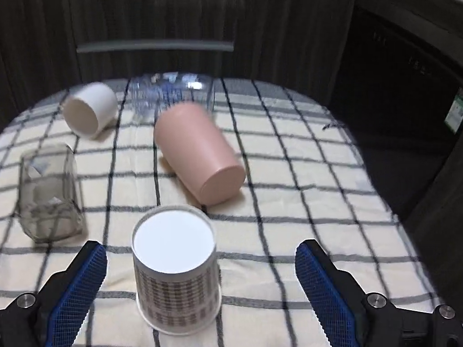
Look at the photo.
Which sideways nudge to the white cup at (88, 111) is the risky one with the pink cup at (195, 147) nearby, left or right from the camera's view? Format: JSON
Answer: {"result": "right"}
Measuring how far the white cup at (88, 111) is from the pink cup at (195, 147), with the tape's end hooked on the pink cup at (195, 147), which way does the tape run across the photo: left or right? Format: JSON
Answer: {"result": "left"}
